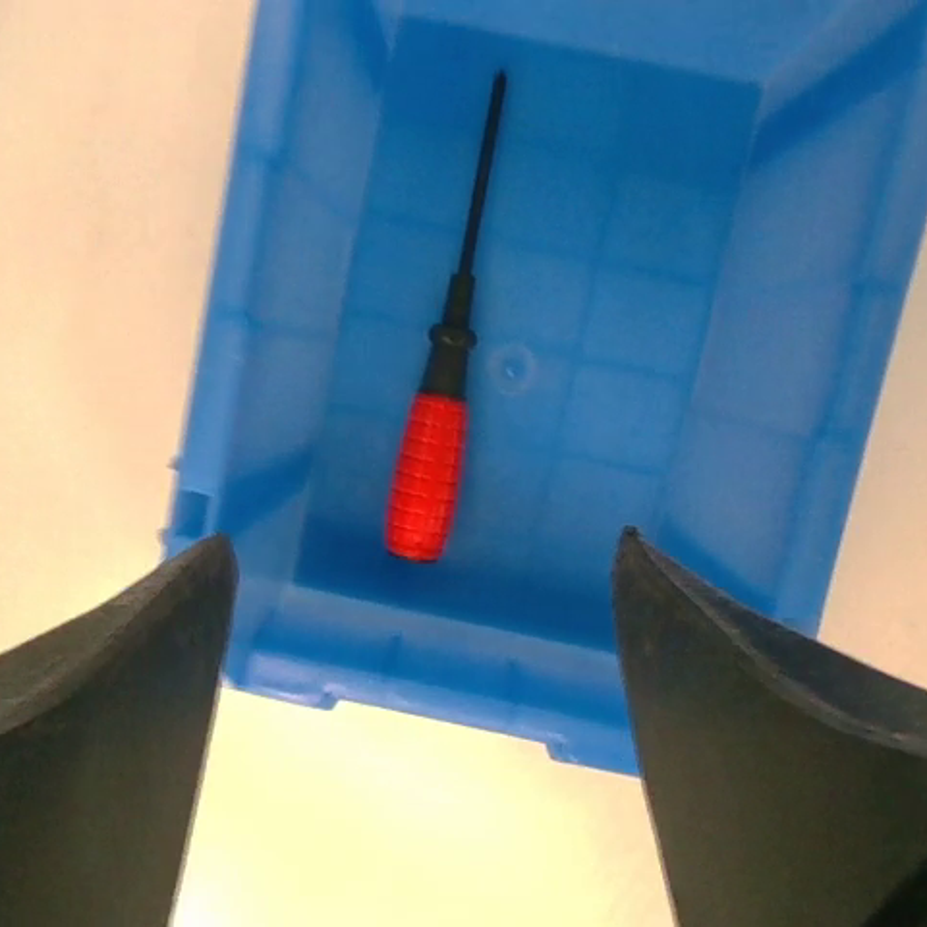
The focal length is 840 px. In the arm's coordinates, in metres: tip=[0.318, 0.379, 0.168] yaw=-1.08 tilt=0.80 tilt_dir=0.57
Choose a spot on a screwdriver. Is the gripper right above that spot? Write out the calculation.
Screwdriver: pixel (437, 423)
Where the gripper would land: (454, 477)
Gap right in the image ≈ -0.006 m
Gap up in the image ≈ 0.018 m
Image right, in the arm's axes = (cos(yaw), sin(yaw)) = (cos(-1.08), sin(-1.08)) = (0.471, -0.882)
Image up, in the arm's axes = (-sin(yaw), cos(yaw)) = (0.882, 0.471)
Move = gap right * image right + gap up * image up = -0.006 * (0.471, -0.882) + 0.018 * (0.882, 0.471) = (0.013, 0.014) m
Target = tip + move = (0.318, 0.379) + (0.013, 0.014) = (0.331, 0.393) m
Distance to move = sqrt(0.013^2 + 0.014^2) = 0.019 m
Lined up (within 0.02 m)? 0.019 < 0.02, so yes
